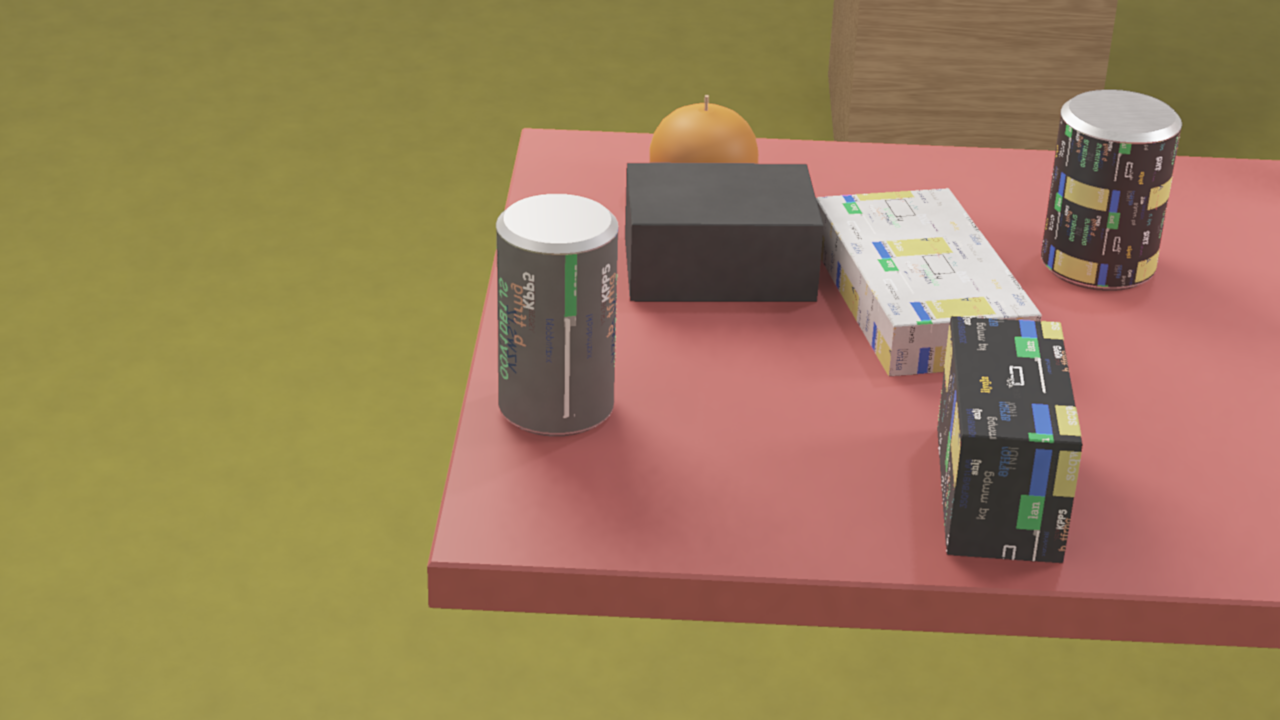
closer to camera: the spot at pixel column 692, row 707 or the spot at pixel column 1072, row 242? Answer in JSON.
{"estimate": "spot at pixel column 1072, row 242"}
Report the depth value at the can at column 556, row 314. (in metres) Answer in JSON.
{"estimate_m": 1.11}
As seen in the photo, which lies farther from the camera: the spot at pixel column 353, row 414 or the box at column 914, row 273? Answer in JSON.
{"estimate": "spot at pixel column 353, row 414"}
